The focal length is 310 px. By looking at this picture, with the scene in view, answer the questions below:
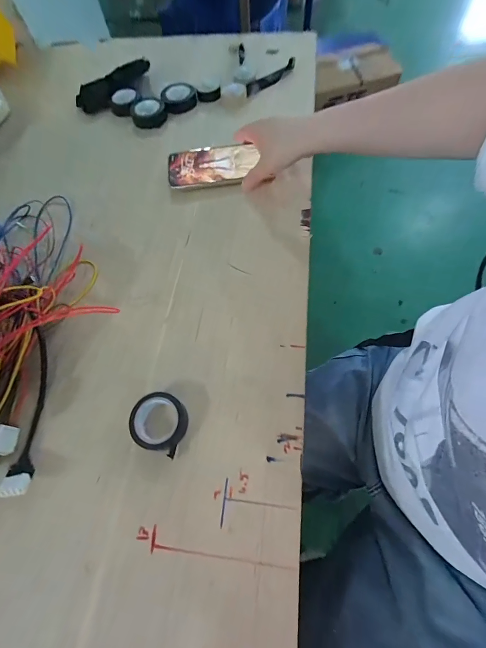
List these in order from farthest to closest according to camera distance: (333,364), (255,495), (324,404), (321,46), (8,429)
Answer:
(321,46), (333,364), (324,404), (8,429), (255,495)

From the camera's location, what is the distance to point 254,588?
25.8 centimetres

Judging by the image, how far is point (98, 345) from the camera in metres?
0.364

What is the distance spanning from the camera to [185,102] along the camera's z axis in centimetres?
53.5

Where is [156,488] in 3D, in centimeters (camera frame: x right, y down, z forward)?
(-8.4, 16.0, 29.8)

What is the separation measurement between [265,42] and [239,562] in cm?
83.2

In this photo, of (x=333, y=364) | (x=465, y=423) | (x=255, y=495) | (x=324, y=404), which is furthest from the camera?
(x=333, y=364)

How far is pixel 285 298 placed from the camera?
37.7cm

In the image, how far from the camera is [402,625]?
0.334 meters

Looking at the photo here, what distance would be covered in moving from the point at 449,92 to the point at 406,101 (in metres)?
0.038

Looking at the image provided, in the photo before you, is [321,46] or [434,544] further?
[321,46]

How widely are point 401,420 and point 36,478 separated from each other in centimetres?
38.2

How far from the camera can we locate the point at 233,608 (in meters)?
0.255

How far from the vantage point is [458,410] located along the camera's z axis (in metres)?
0.213

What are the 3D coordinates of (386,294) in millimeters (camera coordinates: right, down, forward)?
(516, -105, 1101)

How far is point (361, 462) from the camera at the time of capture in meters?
0.409

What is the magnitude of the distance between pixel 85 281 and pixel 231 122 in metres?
0.383

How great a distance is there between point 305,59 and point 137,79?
12.68 inches

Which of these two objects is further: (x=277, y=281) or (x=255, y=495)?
(x=277, y=281)

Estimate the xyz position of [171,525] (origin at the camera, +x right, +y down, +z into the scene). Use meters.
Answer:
(-0.066, 0.186, 0.283)

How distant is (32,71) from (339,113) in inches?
26.30

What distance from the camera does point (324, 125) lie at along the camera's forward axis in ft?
1.204

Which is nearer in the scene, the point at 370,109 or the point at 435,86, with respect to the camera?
the point at 435,86
